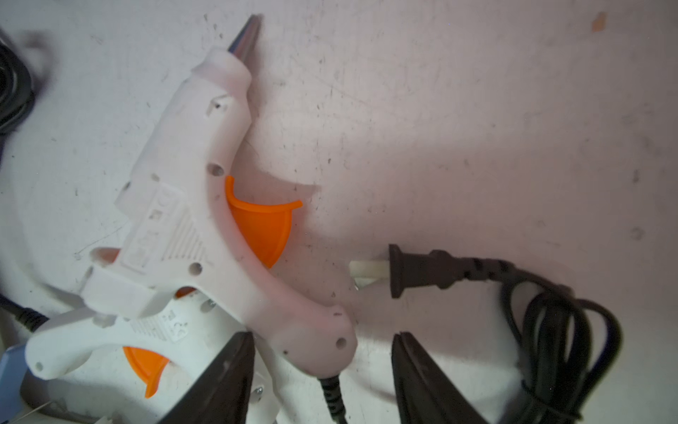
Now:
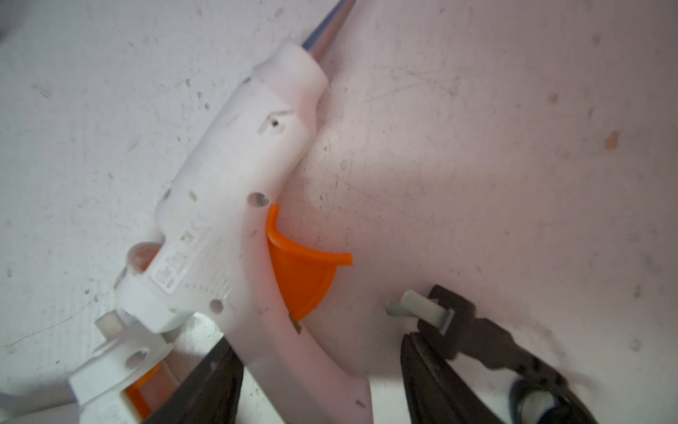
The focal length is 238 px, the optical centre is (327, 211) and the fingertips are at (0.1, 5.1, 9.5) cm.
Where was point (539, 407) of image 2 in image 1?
[526, 298]
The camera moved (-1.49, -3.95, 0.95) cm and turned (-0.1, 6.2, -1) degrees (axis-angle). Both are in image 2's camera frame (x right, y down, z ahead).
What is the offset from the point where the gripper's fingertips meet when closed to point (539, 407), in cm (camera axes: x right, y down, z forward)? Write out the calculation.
In image 1: (526, 298)
Lens distortion: small
With the camera's turn undone = (526, 298) rotated by (0.1, -6.2, 1) degrees = (484, 294)
Disparity in y = 294 - 407 = -113 px
Pixels from centre = 294 - 211 = 83 px
Depth = (focal length · move down - pixels from centre · move ahead) / disparity = (238 · (-3.95) - 83 · 0.95) / (-113) = (-940.1 - 78.85) / (-113) = -1018.95 / (-113) = 9.0 cm
Right of the camera ≈ 8.1 cm
Down from the camera ≈ 7.0 cm
From the fingertips = (right, down, depth) - fingertips = (8.1, 7.0, 9.0) - (0.1, 5.1, 9.5) = (8.0, 1.9, -0.5) cm
Between the fingers? no
